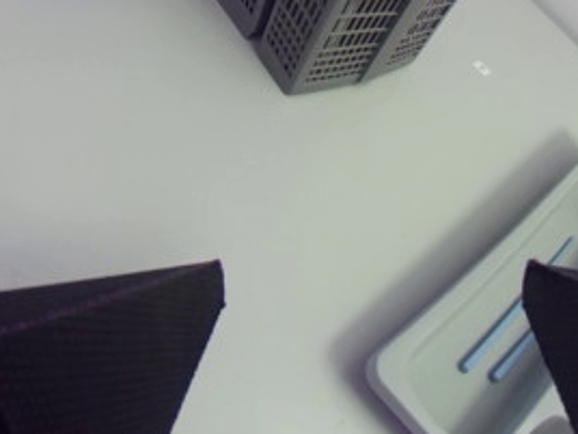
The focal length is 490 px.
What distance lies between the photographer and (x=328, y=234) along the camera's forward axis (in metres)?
0.302

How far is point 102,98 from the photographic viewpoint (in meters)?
0.298

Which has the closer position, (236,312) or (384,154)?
(236,312)

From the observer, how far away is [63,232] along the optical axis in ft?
0.818

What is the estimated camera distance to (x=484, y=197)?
36.0cm

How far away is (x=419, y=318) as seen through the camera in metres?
0.248

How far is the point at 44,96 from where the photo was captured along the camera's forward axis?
0.284 meters

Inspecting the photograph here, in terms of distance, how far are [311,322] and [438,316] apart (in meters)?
0.069

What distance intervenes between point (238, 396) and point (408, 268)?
13.7cm

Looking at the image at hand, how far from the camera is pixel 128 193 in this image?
0.897 feet

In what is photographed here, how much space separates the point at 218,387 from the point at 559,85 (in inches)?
19.54

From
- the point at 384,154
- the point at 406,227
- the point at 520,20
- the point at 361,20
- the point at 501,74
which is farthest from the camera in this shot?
the point at 520,20

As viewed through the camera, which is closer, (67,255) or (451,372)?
(67,255)

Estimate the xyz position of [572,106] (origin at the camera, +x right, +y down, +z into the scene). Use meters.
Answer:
(0.321, -0.120, 0.481)

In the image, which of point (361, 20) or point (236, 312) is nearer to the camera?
point (236, 312)

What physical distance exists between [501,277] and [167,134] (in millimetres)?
245

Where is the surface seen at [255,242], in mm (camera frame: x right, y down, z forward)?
(-19, 15, 284)

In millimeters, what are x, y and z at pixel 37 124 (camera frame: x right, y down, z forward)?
(-158, -51, 273)

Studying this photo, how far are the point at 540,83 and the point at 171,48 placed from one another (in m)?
0.397

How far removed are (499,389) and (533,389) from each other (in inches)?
1.00

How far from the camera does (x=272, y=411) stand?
9.37 inches

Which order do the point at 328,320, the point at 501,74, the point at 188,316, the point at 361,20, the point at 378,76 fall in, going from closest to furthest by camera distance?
the point at 188,316, the point at 328,320, the point at 361,20, the point at 378,76, the point at 501,74

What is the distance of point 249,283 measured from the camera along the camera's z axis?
0.885 ft
